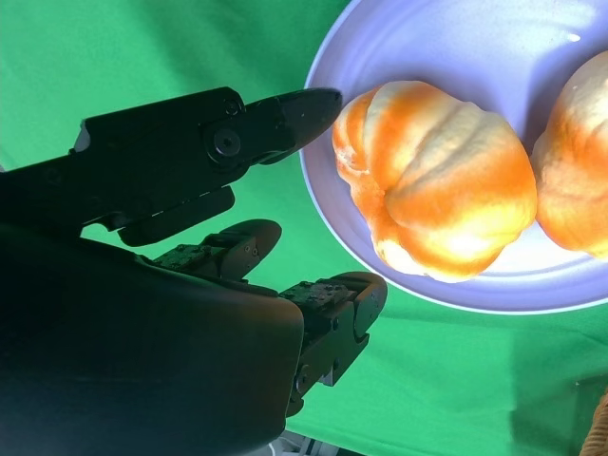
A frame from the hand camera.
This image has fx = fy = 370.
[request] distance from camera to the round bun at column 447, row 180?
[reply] 5.6 in
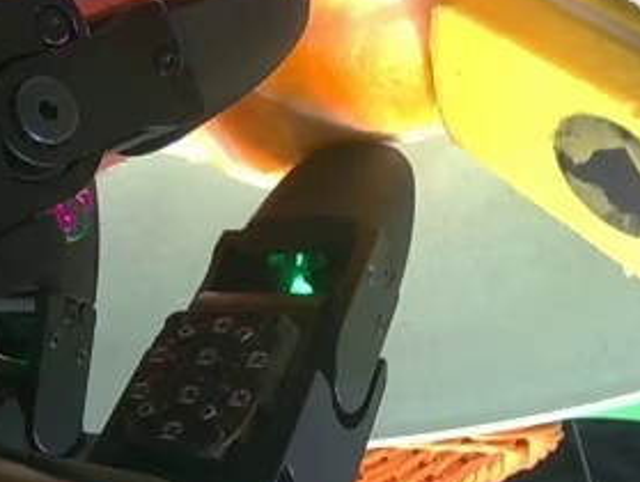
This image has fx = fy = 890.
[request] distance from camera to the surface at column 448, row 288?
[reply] 6.7 in
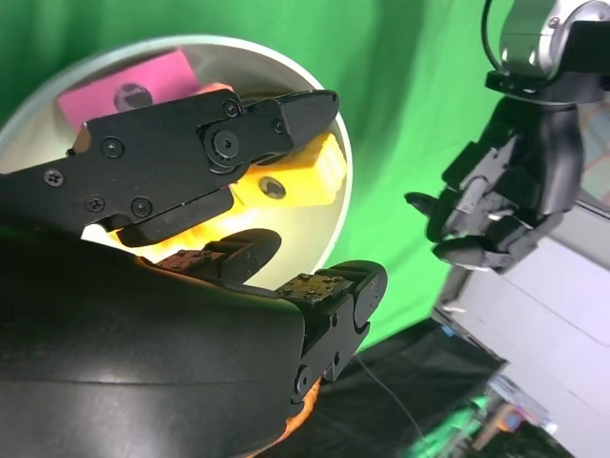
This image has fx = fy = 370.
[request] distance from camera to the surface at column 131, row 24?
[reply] 8.1 in
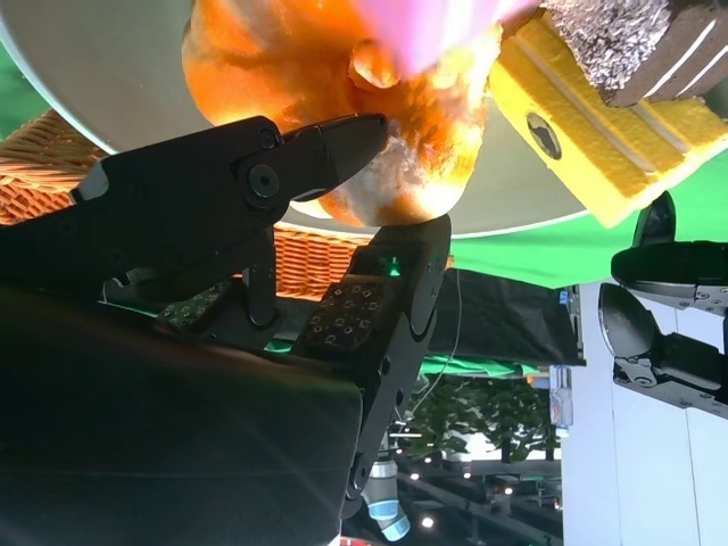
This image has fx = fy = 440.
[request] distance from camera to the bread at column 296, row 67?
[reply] 4.3 in
